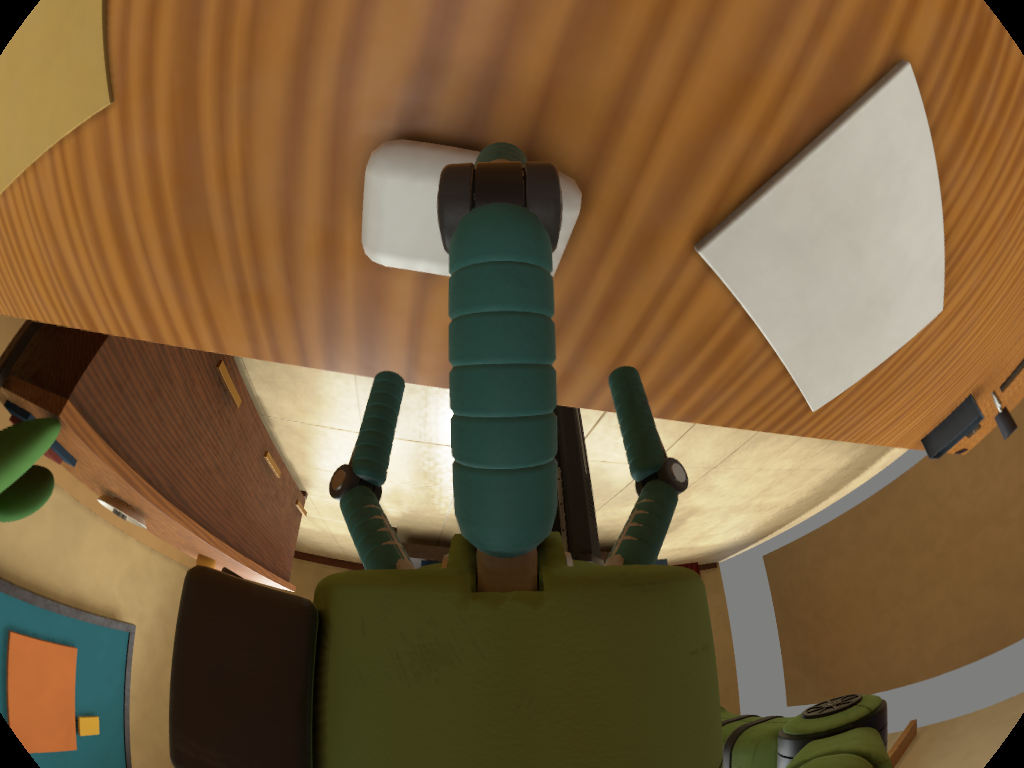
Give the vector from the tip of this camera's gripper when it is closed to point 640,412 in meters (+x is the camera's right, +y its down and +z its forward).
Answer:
(0.051, 0.033, 0.001)

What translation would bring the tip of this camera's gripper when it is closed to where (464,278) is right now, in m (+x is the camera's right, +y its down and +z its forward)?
(-0.003, 0.010, -0.089)

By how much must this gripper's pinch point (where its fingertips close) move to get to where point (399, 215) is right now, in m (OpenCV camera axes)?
(-0.046, -0.050, 0.010)

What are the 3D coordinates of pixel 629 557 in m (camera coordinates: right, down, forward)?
(0.032, 0.048, 0.089)

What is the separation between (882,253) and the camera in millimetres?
158

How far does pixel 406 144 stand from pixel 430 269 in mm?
60

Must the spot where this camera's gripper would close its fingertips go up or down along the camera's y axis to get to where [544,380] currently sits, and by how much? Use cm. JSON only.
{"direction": "down", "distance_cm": 2.2}

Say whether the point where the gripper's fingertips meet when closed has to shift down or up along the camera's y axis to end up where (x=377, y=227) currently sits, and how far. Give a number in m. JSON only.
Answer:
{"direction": "up", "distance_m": 0.047}

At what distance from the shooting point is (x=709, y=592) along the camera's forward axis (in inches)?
221.86

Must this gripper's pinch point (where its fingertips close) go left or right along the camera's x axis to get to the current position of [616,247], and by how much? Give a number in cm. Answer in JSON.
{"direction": "right", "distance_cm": 6.0}

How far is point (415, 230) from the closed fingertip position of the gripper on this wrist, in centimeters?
6.2

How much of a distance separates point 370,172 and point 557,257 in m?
0.094

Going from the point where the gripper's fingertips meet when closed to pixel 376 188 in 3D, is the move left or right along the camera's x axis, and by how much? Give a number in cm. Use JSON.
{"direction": "left", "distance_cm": 5.4}

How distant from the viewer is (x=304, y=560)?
4.445 meters

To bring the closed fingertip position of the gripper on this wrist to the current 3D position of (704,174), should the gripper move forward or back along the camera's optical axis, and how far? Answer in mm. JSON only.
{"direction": "forward", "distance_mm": 19}

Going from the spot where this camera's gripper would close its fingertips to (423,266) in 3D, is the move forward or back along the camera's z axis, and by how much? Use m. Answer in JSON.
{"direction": "forward", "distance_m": 0.033}

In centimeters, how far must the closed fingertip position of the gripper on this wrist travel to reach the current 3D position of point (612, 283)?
10.5

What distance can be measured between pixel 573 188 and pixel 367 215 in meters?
0.091

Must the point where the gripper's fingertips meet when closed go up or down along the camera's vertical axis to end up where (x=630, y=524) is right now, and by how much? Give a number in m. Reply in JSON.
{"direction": "down", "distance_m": 0.065}

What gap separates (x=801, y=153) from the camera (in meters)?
0.127
